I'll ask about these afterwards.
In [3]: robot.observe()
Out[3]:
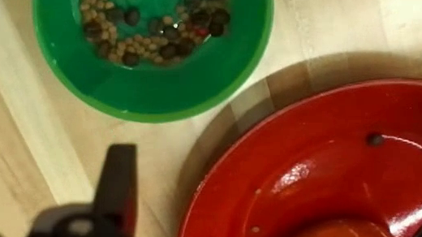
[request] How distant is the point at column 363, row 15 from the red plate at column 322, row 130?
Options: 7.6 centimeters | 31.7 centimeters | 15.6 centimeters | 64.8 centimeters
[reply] 7.6 centimeters
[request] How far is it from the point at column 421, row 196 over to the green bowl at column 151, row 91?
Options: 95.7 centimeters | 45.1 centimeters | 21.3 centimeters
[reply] 21.3 centimeters
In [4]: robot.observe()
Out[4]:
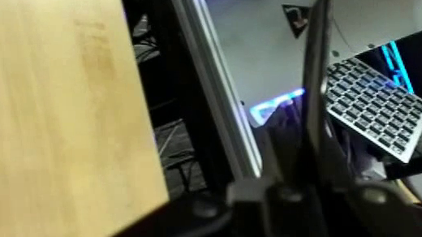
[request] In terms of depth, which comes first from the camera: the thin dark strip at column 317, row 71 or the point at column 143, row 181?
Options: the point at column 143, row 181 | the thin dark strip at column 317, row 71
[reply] the thin dark strip at column 317, row 71
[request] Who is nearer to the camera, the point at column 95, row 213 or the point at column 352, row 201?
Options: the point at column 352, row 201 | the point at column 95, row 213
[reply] the point at column 352, row 201
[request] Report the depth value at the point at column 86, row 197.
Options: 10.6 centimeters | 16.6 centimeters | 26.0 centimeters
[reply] 26.0 centimeters
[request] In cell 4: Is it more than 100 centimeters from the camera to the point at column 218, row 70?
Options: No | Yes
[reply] No
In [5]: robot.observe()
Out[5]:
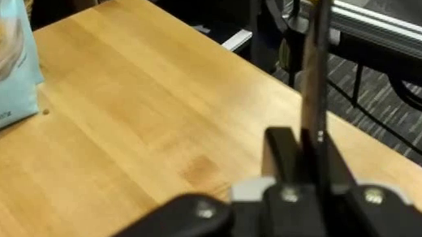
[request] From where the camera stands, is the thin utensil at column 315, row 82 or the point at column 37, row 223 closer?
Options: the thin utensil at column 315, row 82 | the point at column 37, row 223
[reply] the thin utensil at column 315, row 82
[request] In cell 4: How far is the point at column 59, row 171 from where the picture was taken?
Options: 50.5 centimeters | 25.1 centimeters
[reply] 25.1 centimeters
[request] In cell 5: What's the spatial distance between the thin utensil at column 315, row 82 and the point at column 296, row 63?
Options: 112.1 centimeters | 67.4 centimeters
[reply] 67.4 centimeters
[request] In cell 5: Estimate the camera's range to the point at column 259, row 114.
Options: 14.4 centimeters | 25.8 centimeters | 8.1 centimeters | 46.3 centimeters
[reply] 46.3 centimeters
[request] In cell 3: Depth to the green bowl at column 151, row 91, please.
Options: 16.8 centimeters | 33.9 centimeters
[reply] 33.9 centimeters
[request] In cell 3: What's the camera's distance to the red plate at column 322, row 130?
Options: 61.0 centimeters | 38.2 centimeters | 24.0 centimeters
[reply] 38.2 centimeters
